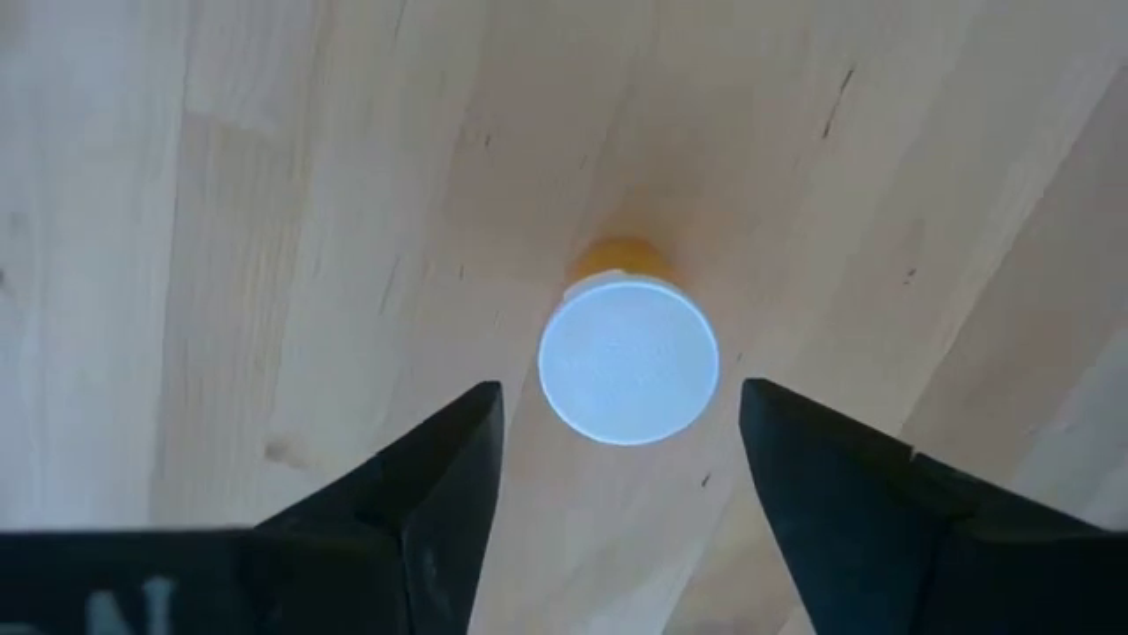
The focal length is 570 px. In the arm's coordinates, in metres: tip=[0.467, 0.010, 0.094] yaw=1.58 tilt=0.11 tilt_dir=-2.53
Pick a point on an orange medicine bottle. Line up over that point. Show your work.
Orange medicine bottle: pixel (628, 360)
Going straight down, the gripper lands at: (610, 353)
Offset right in the image ≈ 0.004 m
Offset up in the image ≈ -0.002 m
Image right, in the arm's axes = (cos(yaw), sin(yaw)) = (cos(1.58), sin(1.58)) = (-0.009, 1.000)
Image up, in the arm's axes = (-sin(yaw), cos(yaw)) = (-1.000, -0.009)
Move = offset right × image right + offset up × image up = 0.004 × (-0.009, 1.000) + (-0.002) × (-1.000, -0.009) = (0.002, 0.004) m
Goal = tip + move = (0.467, 0.010) + (0.002, 0.004) = (0.469, 0.014) m
Distance to move = √(0.002² + 0.004²) = 0.004 m
Lined up already (within 0.02 m)? 0.004 < 0.02, so yes
